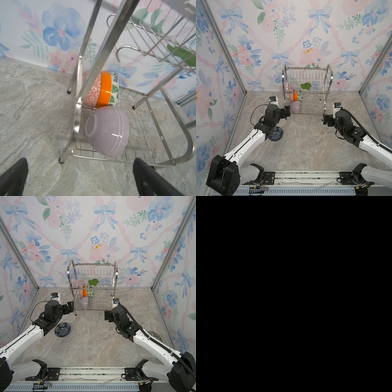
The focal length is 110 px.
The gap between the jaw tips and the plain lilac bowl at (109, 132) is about 14 centimeters.
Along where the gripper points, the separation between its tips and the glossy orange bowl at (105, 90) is 21 centimeters.
